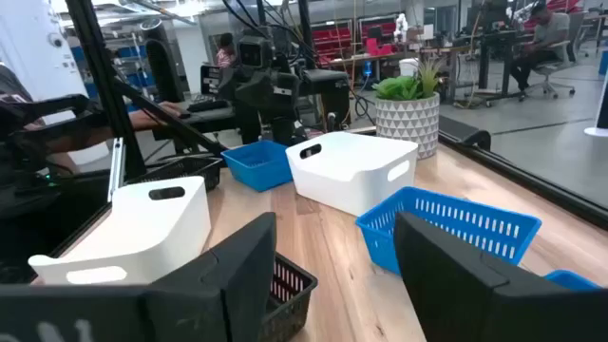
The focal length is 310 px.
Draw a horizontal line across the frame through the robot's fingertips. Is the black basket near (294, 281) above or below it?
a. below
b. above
a
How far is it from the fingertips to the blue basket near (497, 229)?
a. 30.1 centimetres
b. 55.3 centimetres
a
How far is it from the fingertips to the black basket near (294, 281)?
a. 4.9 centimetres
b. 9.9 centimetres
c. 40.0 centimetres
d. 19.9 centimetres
d
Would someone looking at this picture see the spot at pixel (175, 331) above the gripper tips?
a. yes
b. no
b
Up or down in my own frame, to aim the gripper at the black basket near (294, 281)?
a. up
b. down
b
